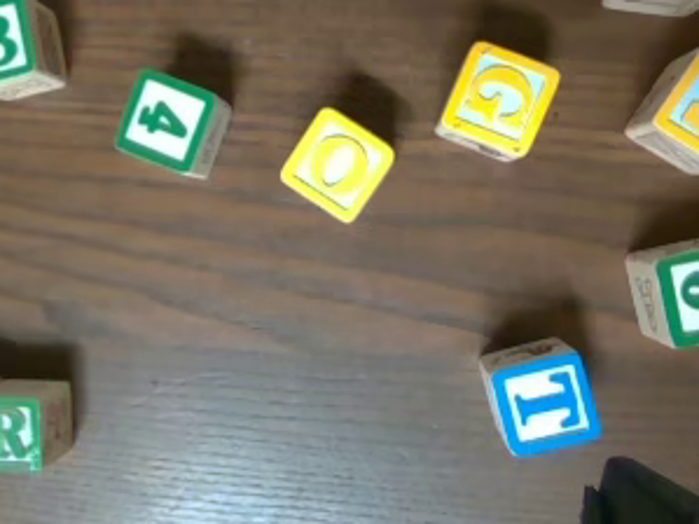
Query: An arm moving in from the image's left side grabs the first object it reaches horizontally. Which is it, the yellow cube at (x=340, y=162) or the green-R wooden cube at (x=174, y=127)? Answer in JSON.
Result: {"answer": "the green-R wooden cube"}
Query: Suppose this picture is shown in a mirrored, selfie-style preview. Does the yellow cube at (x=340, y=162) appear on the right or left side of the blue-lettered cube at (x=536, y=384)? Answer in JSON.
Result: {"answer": "right"}
